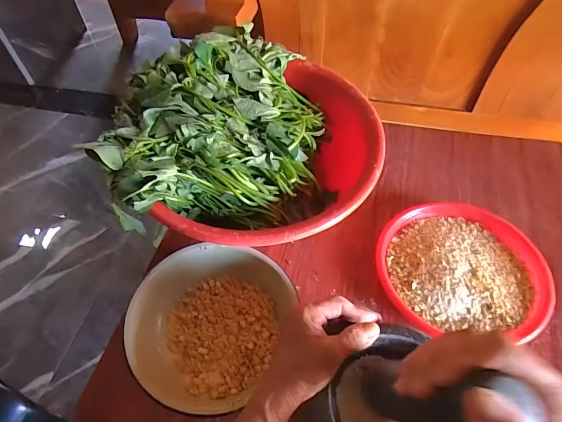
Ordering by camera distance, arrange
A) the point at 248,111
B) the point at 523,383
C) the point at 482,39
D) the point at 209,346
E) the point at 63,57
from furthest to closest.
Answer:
the point at 63,57 > the point at 482,39 > the point at 248,111 > the point at 209,346 > the point at 523,383

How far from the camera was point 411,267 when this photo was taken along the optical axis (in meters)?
0.493

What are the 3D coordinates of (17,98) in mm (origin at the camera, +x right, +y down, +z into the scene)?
(-967, -413, 1285)

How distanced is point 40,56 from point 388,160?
1.552 m

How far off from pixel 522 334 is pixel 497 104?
56.6 centimetres

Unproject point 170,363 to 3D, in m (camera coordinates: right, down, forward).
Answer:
(-0.125, 0.172, 0.410)

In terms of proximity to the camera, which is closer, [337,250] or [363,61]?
[337,250]

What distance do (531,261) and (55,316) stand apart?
0.963 meters

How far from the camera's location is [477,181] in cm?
59.8

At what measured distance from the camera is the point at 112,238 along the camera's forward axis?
1014 mm

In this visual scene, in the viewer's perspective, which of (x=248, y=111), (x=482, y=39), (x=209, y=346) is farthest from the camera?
(x=482, y=39)

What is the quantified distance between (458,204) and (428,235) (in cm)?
7.1

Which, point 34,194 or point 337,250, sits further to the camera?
point 34,194

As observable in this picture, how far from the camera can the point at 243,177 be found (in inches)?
17.89

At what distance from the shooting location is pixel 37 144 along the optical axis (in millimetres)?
1200

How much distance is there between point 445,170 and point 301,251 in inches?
10.74

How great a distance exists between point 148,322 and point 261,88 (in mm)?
350

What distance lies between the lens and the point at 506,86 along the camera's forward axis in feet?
2.605

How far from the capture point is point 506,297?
471 millimetres

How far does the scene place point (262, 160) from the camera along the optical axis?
0.463 metres

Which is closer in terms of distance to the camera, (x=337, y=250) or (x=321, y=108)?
(x=337, y=250)

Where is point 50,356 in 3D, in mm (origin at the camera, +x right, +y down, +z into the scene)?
(-538, 341, 825)

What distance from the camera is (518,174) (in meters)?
0.600
